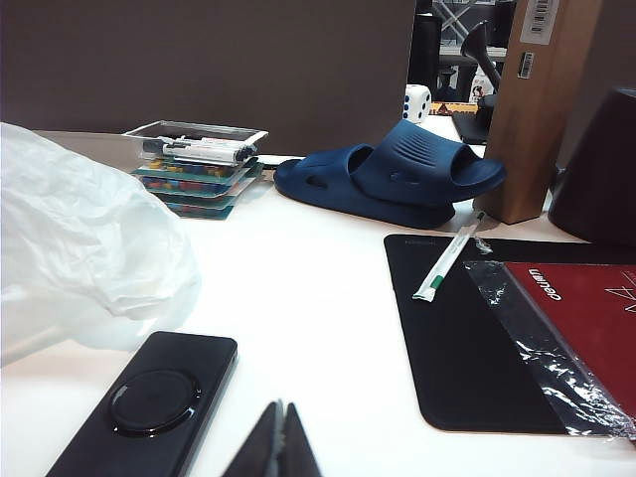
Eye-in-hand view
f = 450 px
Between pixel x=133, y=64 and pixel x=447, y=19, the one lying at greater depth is pixel x=447, y=19.
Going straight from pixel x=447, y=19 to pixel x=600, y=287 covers 3569 mm.
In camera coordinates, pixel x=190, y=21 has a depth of 680 mm.
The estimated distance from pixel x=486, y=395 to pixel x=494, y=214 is 345 mm.
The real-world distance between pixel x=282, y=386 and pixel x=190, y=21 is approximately 582 mm.
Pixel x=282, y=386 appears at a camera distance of 327 mm.
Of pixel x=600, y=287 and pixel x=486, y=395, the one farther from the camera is pixel x=600, y=287.
